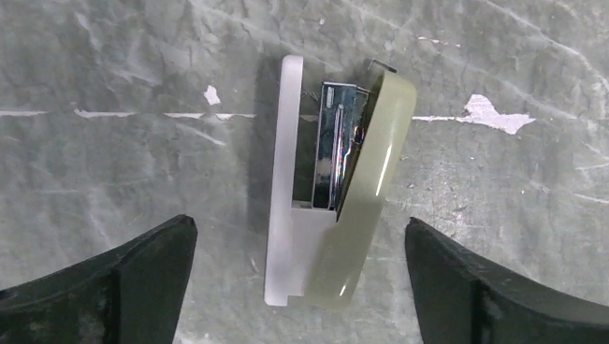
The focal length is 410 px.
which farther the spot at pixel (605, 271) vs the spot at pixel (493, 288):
The spot at pixel (605, 271).
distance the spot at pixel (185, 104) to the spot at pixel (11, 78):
7.8 cm.
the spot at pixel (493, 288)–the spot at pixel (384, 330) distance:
12.8 cm.
